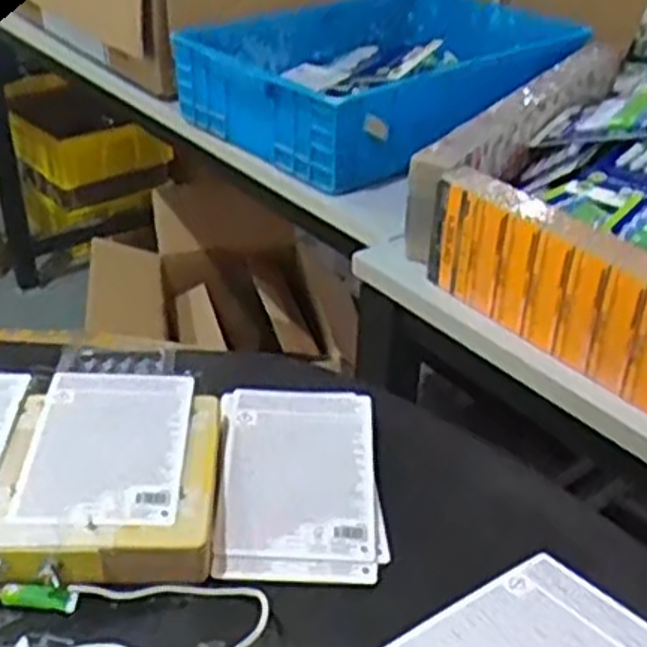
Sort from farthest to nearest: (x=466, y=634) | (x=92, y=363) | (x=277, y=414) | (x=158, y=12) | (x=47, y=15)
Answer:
1. (x=47, y=15)
2. (x=158, y=12)
3. (x=92, y=363)
4. (x=277, y=414)
5. (x=466, y=634)

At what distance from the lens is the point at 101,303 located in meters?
1.47

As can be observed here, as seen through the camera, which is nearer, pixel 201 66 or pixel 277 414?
pixel 277 414

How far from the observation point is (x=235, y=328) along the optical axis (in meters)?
1.83

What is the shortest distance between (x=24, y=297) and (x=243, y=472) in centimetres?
189.2

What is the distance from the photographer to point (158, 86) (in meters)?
1.38

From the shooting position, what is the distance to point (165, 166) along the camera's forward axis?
2673mm

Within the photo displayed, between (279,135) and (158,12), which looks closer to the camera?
(279,135)

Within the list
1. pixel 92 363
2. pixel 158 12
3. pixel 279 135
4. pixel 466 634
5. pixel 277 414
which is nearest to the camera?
pixel 466 634

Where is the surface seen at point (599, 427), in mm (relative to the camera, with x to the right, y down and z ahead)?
(240, 91, 790)

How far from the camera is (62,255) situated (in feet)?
7.98

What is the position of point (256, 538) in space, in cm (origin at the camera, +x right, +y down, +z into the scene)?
(-4.8, 15.4, 64.0)

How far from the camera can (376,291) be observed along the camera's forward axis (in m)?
1.01

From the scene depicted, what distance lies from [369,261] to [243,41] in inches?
19.56

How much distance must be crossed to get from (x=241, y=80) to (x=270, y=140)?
0.09 metres

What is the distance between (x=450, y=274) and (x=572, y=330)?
15.4 centimetres

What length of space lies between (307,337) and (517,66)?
0.57 metres

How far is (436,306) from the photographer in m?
0.93

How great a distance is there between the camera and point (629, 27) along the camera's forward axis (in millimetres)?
1615

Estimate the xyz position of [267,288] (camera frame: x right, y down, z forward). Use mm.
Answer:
(-100, -62, 1608)

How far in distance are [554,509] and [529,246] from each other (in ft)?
0.85

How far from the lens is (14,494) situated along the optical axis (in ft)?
2.02

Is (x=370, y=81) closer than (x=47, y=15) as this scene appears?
Yes
